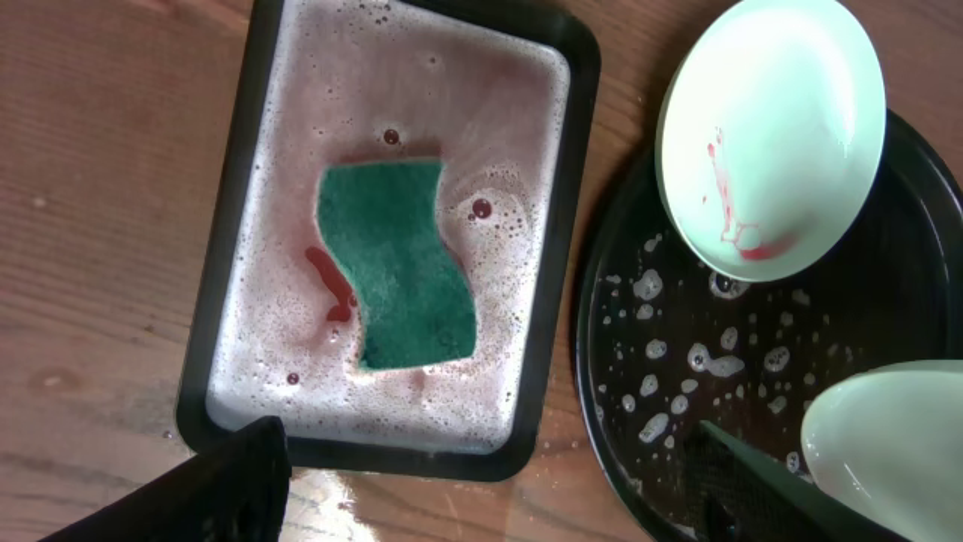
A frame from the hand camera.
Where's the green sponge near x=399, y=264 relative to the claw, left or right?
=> Left.
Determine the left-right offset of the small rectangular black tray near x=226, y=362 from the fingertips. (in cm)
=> Left: 14.1 centimetres.
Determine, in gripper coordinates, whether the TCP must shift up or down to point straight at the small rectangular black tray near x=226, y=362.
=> Down.
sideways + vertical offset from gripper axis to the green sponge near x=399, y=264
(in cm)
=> Left: 4.6 centimetres, down: 4.2 centimetres.
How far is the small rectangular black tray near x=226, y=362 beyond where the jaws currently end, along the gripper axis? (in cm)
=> ~14.6 centimetres.
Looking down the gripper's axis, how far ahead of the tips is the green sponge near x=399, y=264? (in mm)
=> ~172 millimetres.
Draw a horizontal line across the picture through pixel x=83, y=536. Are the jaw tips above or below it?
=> Above.
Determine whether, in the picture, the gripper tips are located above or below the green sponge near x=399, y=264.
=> Below.
